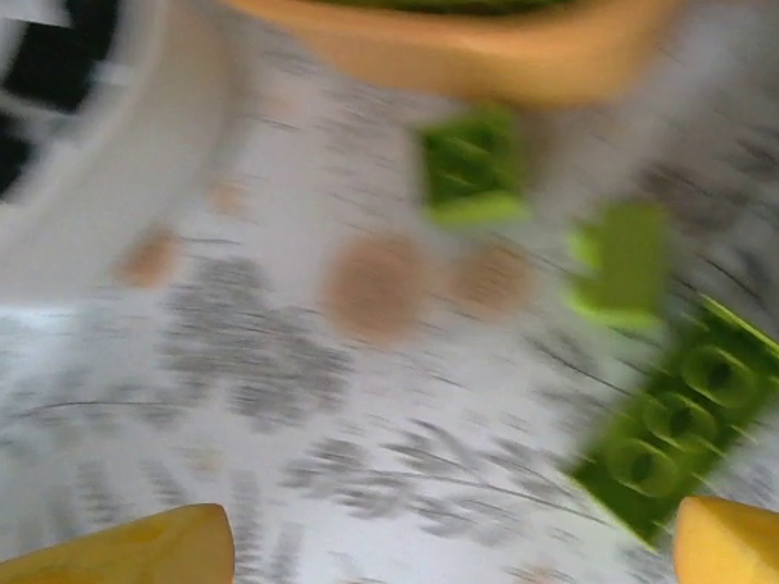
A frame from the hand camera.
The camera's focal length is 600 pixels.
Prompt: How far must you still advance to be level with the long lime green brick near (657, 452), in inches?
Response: about 2.3 inches

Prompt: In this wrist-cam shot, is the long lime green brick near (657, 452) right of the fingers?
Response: yep

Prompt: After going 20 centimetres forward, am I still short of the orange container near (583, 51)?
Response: nope

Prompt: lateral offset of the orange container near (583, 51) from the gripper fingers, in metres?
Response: right: 0.034 metres

